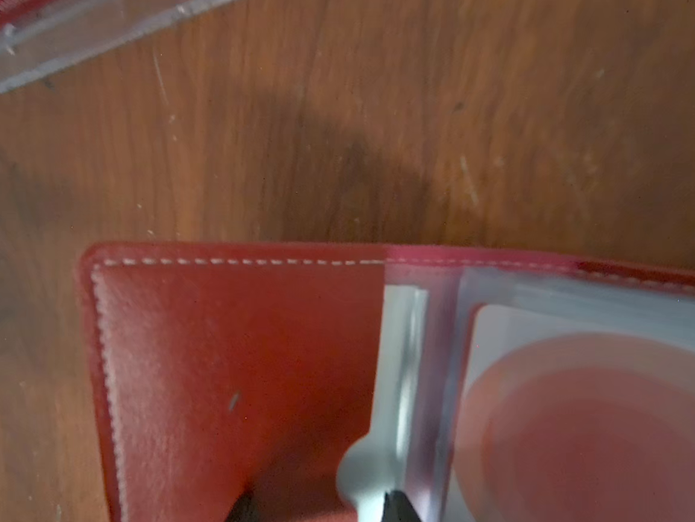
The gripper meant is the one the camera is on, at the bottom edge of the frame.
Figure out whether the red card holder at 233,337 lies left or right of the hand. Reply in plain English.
I'm going with left.
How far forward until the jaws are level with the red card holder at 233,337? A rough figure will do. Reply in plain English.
1 cm along the approach axis.
